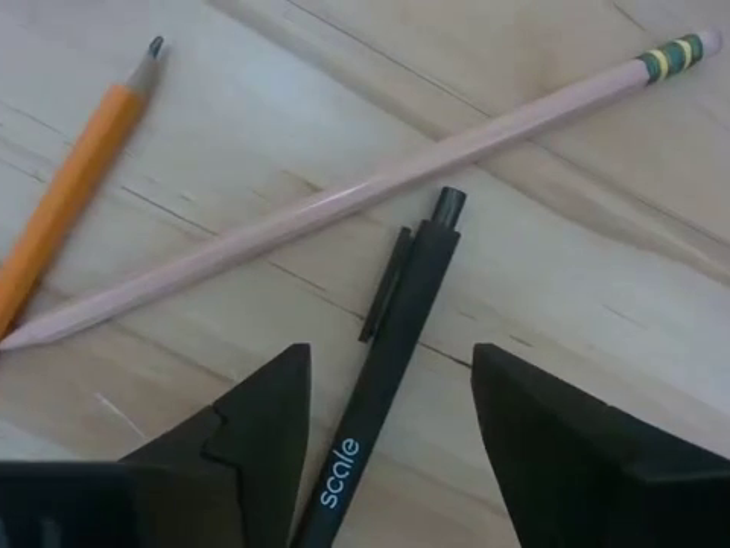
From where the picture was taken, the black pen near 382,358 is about 0.119 metres away.
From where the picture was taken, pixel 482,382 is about 0.099 metres away.
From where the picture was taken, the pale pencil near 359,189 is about 0.118 metres away.
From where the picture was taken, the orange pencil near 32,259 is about 0.109 metres away.
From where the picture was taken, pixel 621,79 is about 0.123 metres away.
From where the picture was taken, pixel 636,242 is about 0.128 metres away.
